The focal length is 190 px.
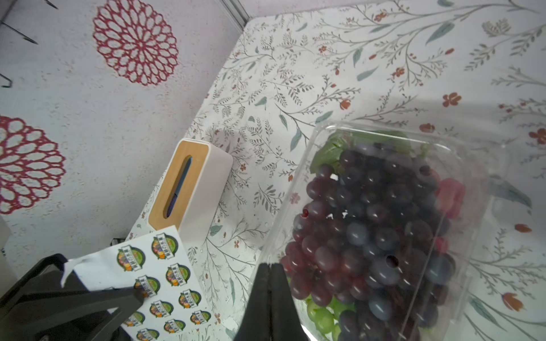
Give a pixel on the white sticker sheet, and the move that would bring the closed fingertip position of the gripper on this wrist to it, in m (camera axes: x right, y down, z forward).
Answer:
[165,274], offset (-0.082, 0.027, 0.052)

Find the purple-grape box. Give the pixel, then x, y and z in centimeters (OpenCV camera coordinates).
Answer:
[378, 224], at (8.4, 4.2, 14.9)

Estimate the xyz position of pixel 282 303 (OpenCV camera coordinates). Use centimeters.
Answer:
(0.4, 4.6, 6.8)

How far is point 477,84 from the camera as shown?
206 mm

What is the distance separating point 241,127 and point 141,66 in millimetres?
317

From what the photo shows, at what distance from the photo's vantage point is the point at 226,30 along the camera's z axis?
0.587m

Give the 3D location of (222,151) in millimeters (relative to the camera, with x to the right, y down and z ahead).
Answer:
(-92, -27, 367)

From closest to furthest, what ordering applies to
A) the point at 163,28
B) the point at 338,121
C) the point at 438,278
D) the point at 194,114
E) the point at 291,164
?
the point at 438,278, the point at 338,121, the point at 291,164, the point at 163,28, the point at 194,114

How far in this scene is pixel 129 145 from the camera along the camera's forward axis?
526mm

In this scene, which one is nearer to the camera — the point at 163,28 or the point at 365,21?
the point at 365,21

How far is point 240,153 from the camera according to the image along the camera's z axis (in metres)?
0.385

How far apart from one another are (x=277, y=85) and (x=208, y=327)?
412 millimetres

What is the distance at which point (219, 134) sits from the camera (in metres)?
0.445

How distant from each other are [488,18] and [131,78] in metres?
0.653

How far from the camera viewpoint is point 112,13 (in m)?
0.414

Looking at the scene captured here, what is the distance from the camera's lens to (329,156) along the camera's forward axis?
188 mm

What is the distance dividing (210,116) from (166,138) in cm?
18.8

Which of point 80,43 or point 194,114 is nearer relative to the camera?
point 80,43

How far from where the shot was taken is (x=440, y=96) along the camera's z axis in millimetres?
222

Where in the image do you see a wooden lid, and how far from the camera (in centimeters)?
[189,189], 33.9 centimeters
